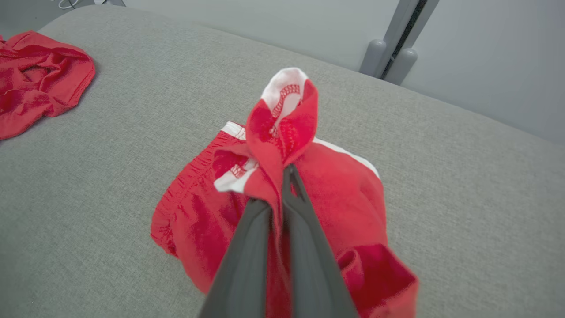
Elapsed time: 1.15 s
What's the range from the camera to the point at (168, 247)?
Answer: 16.5 centimeters
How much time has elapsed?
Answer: 1.15 s
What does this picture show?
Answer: A dark gripper is pinching and lifting part of a red and white piece of fabric from a grey surface, with more red fabric lying at the upper left.
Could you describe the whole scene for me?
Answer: Two dark gripper fingers reach in from the bottom and hold a twisted bit of red fabric with white trim. The rest of the fabric is bunched up below it on a grey, carpet-like surface, and another red piece lies at the upper left. A pale grey panel with a dark upright post runs along the back.
What depth would a depth sensor at the camera report for the red cloth located at (207, 221)?
Answer: 13.6 centimeters
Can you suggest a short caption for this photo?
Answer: Gripper lifting red and white fabric
Distance from the red cloth located at (207, 221) to the point at (165, 279)?
Answer: 8.8 centimeters
